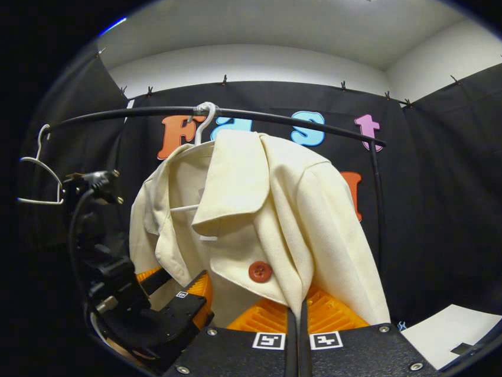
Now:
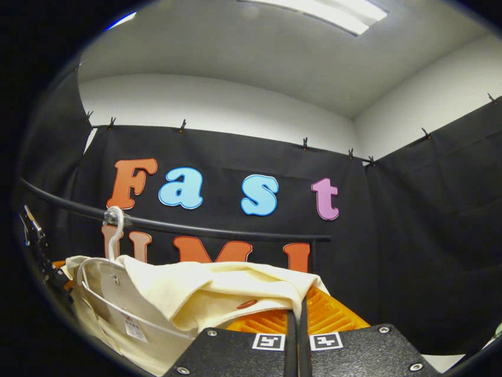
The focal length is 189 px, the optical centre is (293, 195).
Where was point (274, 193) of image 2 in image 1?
[321, 126]
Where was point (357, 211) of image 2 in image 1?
[400, 145]
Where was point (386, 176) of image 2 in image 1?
[423, 115]
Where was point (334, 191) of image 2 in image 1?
[376, 125]
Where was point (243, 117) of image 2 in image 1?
[276, 70]
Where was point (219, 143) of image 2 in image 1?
[263, 88]
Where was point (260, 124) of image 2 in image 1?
[294, 75]
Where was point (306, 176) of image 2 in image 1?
[349, 112]
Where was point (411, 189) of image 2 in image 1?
[447, 127]
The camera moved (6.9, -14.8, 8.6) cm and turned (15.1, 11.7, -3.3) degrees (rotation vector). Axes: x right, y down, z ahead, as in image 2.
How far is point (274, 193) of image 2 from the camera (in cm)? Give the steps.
In image 1: (321, 126)
Lens distortion: too large to triangulate
Depth ≈ 102.6 cm
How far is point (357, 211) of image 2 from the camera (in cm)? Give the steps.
In image 1: (400, 145)
Lens distortion: too large to triangulate
Depth ≈ 121.3 cm
